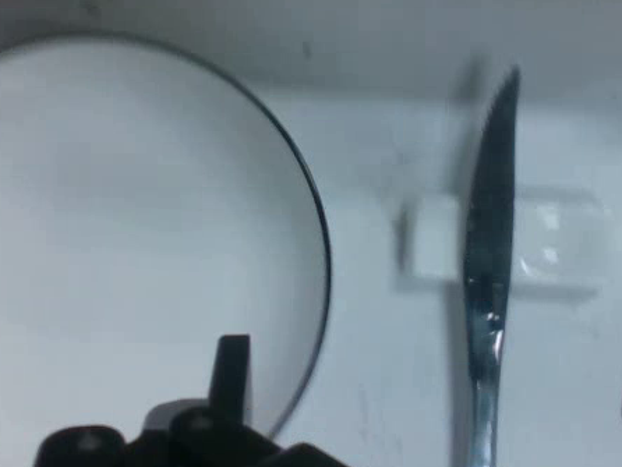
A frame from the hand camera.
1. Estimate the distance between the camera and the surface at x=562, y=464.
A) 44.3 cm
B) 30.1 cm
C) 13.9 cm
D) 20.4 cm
B) 30.1 cm
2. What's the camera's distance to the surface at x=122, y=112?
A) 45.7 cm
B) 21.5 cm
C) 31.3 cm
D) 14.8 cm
C) 31.3 cm
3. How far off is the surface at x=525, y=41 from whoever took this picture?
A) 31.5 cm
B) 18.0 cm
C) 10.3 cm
A) 31.5 cm
